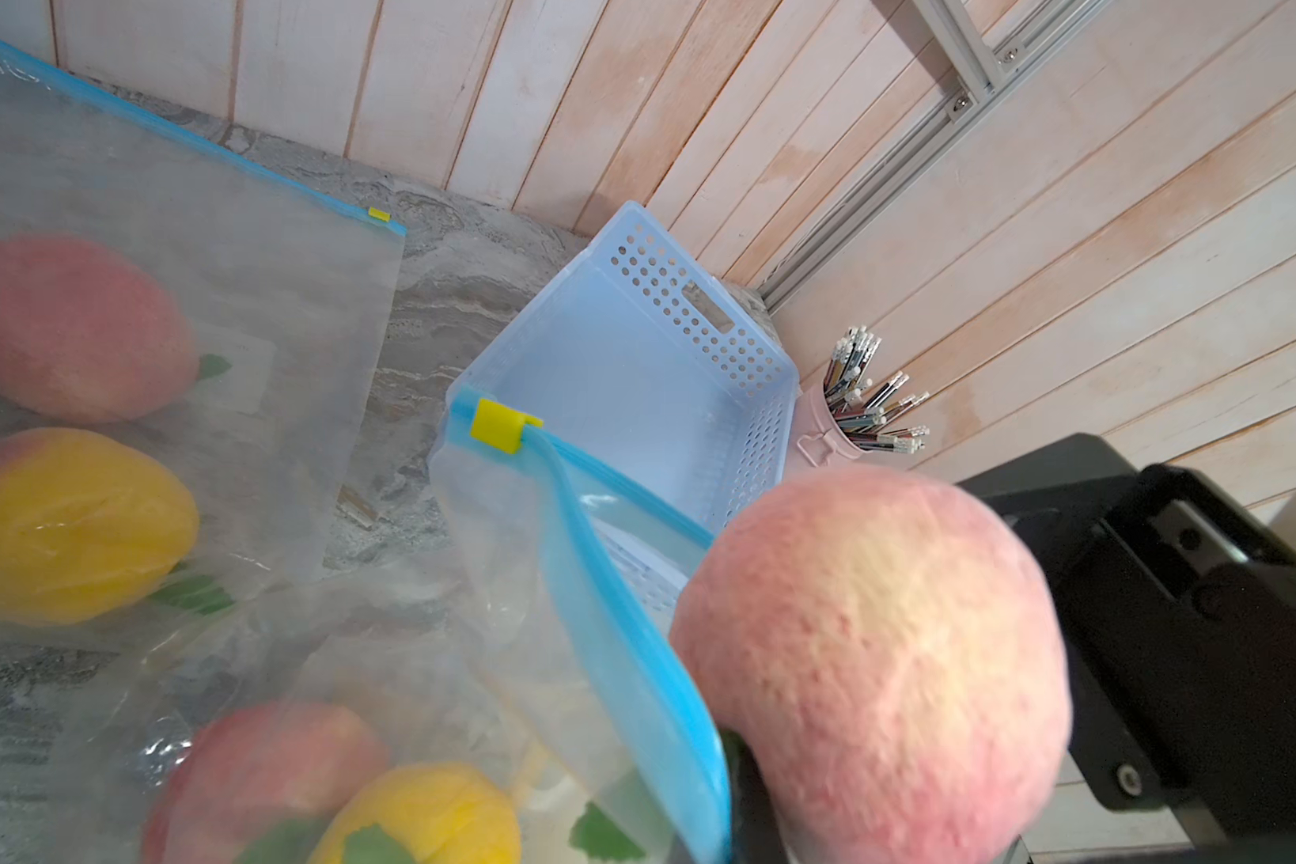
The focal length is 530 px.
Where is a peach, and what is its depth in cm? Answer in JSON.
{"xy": [873, 686], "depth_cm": 7.5}
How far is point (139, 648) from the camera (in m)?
0.242
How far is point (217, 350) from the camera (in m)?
0.311
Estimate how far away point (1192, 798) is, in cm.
12.1
